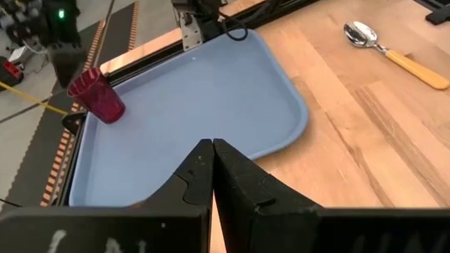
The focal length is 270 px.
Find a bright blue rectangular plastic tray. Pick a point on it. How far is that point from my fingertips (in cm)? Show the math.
Where the fingertips would meet: pixel (213, 155), depth: about 11.0 cm
Bright blue rectangular plastic tray: pixel (218, 93), depth: about 55.4 cm
Ahead = object depth - fingertip depth = 55.4 - 11.0 = 44.4 cm
Right of the fingertips: about 5.1 cm
Down from the fingertips: about -4.8 cm
Distance = sqrt(ahead^2 + right^2 + down^2) = sqrt(44.4^2 + 5.1^2 + (-4.8)^2) = 44.9 cm
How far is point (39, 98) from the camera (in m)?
3.140
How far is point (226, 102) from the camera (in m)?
0.526
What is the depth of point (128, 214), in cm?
3.5
